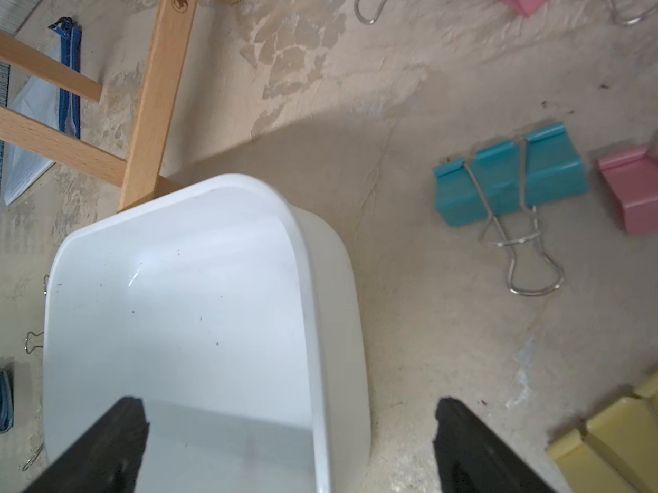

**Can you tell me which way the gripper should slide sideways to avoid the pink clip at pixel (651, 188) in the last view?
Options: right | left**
left

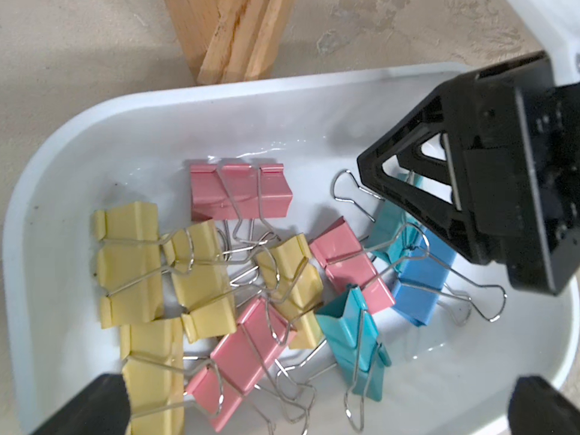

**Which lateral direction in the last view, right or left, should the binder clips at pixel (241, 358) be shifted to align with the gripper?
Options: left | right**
right

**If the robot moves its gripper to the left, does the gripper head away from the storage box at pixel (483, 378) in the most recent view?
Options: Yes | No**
Yes

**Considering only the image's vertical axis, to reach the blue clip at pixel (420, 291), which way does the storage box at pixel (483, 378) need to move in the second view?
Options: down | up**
up

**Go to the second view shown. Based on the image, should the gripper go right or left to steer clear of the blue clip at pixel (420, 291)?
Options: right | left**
left

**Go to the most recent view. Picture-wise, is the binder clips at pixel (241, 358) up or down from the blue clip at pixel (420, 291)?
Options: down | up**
down

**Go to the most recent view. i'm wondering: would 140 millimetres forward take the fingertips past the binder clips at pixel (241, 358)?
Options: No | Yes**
Yes

